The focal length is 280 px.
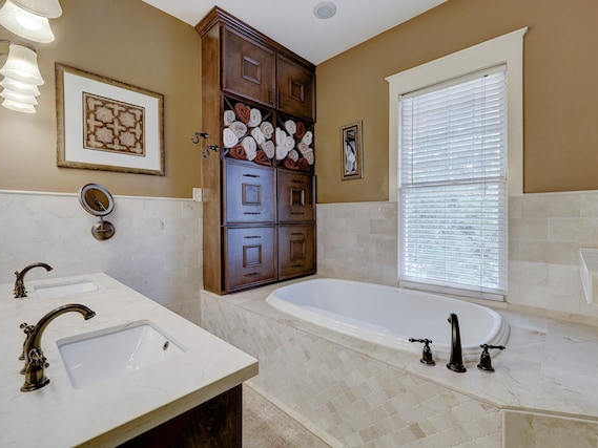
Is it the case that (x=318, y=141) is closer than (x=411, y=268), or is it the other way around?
(x=411, y=268)

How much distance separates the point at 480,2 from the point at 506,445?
273 cm

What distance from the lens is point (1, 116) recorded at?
1703 millimetres

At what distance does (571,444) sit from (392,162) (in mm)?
2058

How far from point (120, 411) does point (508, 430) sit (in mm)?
1230

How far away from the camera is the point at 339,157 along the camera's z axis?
2941 mm

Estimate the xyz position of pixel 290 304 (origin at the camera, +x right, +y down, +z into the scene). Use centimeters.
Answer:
(-6, 58, 198)

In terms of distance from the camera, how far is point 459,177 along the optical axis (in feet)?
6.95

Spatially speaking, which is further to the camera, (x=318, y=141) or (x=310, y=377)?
(x=318, y=141)

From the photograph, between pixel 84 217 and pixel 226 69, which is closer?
pixel 84 217

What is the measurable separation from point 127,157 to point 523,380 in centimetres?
273

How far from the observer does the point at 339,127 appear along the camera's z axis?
2.93 m

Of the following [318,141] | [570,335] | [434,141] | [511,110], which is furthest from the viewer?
[318,141]

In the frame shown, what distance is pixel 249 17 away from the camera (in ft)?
7.85

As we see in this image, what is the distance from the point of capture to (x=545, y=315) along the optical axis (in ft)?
5.76

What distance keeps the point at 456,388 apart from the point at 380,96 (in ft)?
7.90

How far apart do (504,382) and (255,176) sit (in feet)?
7.36

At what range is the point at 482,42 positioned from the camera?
78.4 inches

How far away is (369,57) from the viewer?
2675 millimetres

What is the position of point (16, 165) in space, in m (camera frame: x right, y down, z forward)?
(-1.71, -0.36, 1.76)

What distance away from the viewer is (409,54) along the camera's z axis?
2.39 metres

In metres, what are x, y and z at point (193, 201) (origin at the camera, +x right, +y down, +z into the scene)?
(-0.94, -0.20, 2.53)

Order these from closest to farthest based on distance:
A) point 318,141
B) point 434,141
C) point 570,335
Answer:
point 570,335 < point 434,141 < point 318,141
